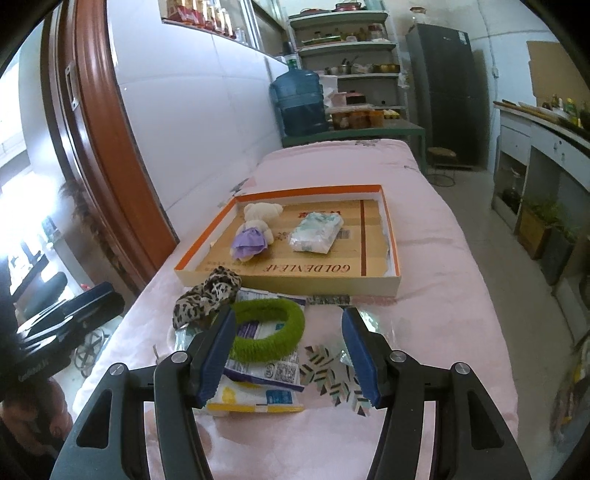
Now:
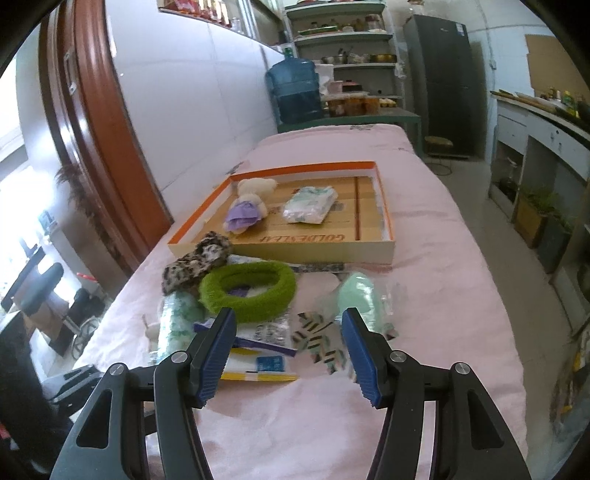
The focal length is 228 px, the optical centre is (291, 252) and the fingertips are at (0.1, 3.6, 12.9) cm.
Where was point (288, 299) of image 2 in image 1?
[297, 339]
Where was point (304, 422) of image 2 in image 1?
[311, 449]
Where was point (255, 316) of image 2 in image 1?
[265, 356]
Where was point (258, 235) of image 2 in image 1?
[264, 262]
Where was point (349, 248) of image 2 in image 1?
[355, 283]
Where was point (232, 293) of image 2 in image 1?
[242, 331]
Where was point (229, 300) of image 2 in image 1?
[240, 341]
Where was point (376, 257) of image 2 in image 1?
[381, 291]
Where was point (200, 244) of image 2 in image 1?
[209, 280]
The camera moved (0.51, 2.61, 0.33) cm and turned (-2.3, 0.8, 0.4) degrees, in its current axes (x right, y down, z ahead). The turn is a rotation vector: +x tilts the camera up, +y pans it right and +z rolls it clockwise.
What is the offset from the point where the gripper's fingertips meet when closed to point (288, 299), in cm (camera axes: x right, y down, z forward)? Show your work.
Match in image 1: (297, 339)
Lens distortion: too large to triangulate
Estimated depth ~ 16.7 cm
Right of the camera = (x - centre x) * depth / focal length = (288 - 291) * 16.7 / 228 = -0.2 cm
Down from the camera = (y - centre y) * depth / focal length = (299 - 252) * 16.7 / 228 = 3.4 cm
Offset = (right, down, depth) - fingertips = (-0.2, 3.4, 16.7) - (0.1, 3.6, 12.9) = (-0.3, -0.2, 3.8) cm
If I closed now, would that point be between the fingertips? no
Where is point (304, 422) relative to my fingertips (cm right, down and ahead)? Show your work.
Match in image 1: (311, 449)
Lens distortion: too large to triangulate
Estimated depth ~ 12.9 cm
Right of the camera ~ 1.0 cm
Down from the camera ~ 12.1 cm
Offset = (right, down, depth) - fingertips = (1.0, 12.1, 12.9) - (0.1, 3.6, 12.9) = (0.9, 8.5, 0.0) cm
If I closed now, would that point be between the fingertips? no
